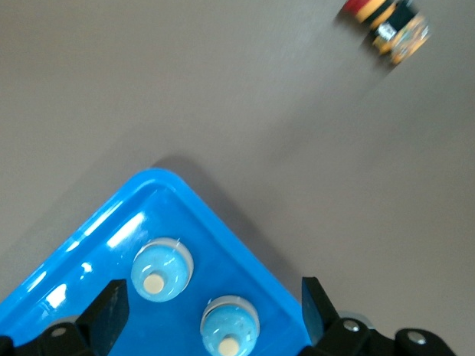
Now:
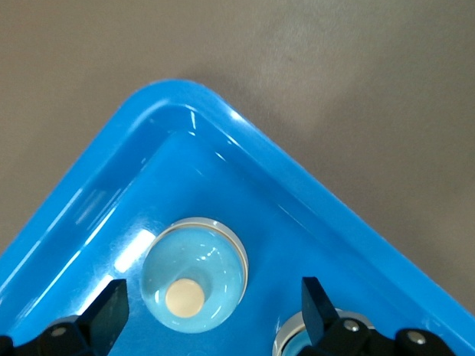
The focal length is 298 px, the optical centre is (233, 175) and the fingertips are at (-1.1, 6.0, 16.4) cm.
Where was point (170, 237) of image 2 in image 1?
[149, 250]
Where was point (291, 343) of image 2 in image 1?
[214, 310]
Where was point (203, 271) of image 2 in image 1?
[164, 270]
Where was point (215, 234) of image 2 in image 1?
[174, 251]
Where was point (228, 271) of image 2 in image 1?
[179, 271]
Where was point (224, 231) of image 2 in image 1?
[180, 248]
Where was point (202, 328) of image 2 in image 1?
[162, 300]
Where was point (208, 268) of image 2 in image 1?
[168, 269]
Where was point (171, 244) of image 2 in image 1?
[149, 254]
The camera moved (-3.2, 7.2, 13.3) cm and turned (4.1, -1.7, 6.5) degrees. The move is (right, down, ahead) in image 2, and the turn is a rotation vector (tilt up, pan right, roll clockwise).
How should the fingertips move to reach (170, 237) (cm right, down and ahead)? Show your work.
Match in image 1: (149, 250)
Lens distortion: small
Without the rotation = (149, 250) rotated by (-4.1, 1.7, -6.5) degrees = (167, 281)
Disparity in y = 281 - 237 = 44 px
Pixels from centre = 281 - 175 = 106 px
Depth = (focal length · move down - pixels from centre · move ahead) / disparity = (298 · 7.2 - 106 · 13.3) / 44 = (2145.6 - 1409.8) / 44 = 735.8 / 44 = 16.7 cm
Right of the camera = (x - centre x) · depth / focal length = (170 - 233) · 16.7 / 298 = -3.5 cm
Down from the camera = (y - centre y) · depth / focal length = (237 - 175) · 16.7 / 298 = 3.5 cm
Offset = (right, down, depth) - fingertips = (-3.5, 3.5, 16.7) - (-1.1, 6.0, 16.4) = (-2.4, -2.5, 0.3) cm
Between the fingers? no
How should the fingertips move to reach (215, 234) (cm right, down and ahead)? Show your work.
Match in image 1: (174, 251)
Lens distortion: small
Without the rotation = (174, 251) rotated by (-4.1, 1.7, -6.5) degrees = (192, 280)
Disparity in y = 280 - 234 = 46 px
Pixels from centre = 280 - 175 = 105 px
Depth = (focal length · move down - pixels from centre · move ahead) / disparity = (298 · 7.2 - 105 · 13.3) / 46 = (2145.6 - 1396.5) / 46 = 749.1 / 46 = 16.3 cm
Right of the camera = (x - centre x) · depth / focal length = (215 - 233) · 16.3 / 298 = -1.0 cm
Down from the camera = (y - centre y) · depth / focal length = (234 - 175) · 16.3 / 298 = 3.2 cm
Offset = (right, down, depth) - fingertips = (-1.0, 3.2, 16.3) - (-1.1, 6.0, 16.4) = (0.1, -2.8, -0.1) cm
Between the fingers? no
